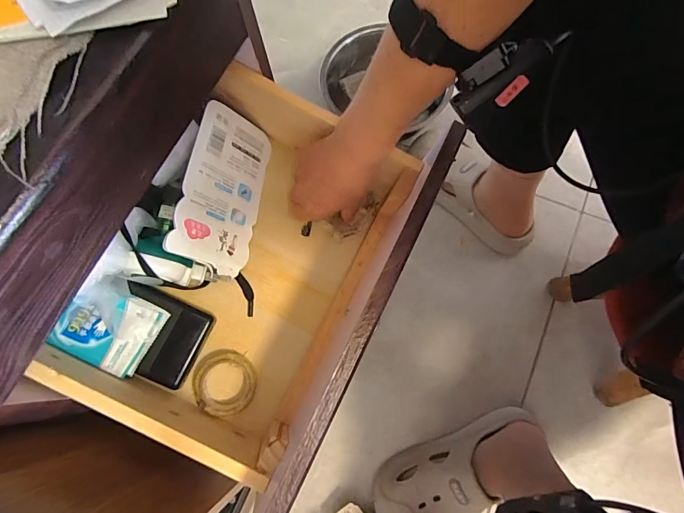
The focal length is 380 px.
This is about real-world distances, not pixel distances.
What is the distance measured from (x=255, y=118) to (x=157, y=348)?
265 millimetres

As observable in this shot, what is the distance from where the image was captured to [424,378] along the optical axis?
0.574 metres

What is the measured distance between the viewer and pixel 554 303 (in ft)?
1.930

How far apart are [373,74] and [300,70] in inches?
18.75

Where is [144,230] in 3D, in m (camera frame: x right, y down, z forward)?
(-0.189, -0.025, 0.364)

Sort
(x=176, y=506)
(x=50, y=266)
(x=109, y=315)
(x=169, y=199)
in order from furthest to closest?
(x=169, y=199) → (x=109, y=315) → (x=176, y=506) → (x=50, y=266)

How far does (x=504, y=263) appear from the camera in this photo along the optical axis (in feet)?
2.030

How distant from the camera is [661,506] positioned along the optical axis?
1.645ft

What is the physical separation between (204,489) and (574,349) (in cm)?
53.2

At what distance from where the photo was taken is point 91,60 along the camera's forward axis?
0.221 meters

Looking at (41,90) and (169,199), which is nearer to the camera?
(41,90)

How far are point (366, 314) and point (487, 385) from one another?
14.76 inches

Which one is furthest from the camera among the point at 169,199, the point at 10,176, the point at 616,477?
the point at 616,477

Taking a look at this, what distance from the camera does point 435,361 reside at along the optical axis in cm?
58.3

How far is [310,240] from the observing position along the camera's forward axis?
438mm

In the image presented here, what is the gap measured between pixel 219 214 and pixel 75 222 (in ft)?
0.526

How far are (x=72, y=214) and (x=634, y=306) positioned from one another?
45.2cm

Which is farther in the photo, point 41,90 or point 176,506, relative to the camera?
point 176,506

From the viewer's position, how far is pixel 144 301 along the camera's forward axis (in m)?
0.372

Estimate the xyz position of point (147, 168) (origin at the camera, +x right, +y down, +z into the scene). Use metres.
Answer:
(-0.146, -0.066, 0.286)

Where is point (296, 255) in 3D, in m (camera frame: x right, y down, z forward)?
(-0.052, -0.001, 0.432)

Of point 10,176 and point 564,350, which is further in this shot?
point 564,350

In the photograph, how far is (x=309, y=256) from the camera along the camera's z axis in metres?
0.435
